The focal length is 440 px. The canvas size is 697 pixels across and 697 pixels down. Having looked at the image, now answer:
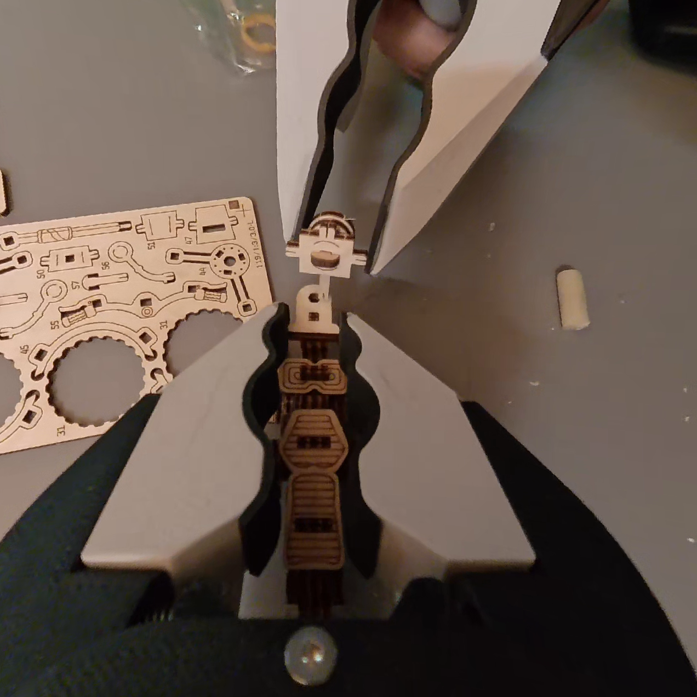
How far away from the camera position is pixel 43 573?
0.192 feet

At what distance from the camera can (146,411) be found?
88 mm

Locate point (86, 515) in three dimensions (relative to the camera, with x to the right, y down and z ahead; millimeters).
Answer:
(-42, 27, 67)

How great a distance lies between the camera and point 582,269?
0.209 meters

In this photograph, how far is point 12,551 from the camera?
0.200ft

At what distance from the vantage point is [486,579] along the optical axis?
0.208 ft

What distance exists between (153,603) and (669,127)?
0.310 meters

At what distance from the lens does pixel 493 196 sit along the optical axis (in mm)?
215

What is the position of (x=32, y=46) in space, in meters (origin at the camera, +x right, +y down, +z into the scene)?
(-0.149, -0.142, 0.199)

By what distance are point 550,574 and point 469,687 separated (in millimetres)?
23

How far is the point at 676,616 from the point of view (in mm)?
166

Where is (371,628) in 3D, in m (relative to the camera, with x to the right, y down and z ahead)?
(0.002, 0.034, 0.053)

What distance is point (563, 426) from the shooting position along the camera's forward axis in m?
0.183

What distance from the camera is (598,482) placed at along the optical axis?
17.7 cm

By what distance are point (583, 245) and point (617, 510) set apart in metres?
0.116
